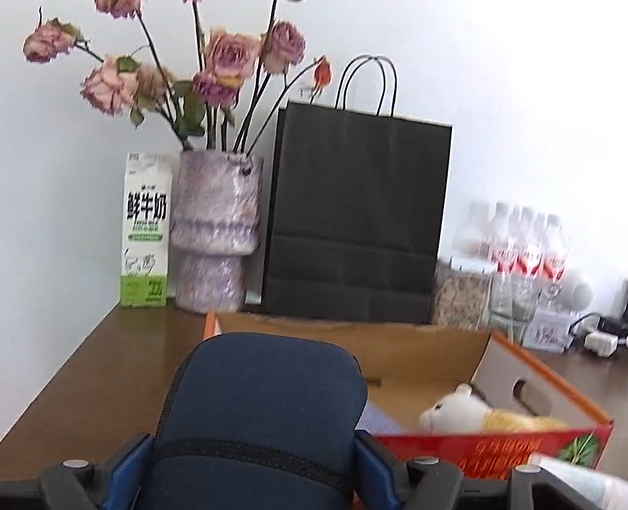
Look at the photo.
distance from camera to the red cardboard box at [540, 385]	16.4 inches
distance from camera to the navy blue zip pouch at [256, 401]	5.3 inches
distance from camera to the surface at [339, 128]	26.6 inches
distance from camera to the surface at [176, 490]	4.2 inches
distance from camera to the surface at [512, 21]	30.3 inches
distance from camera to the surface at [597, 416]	12.9 inches
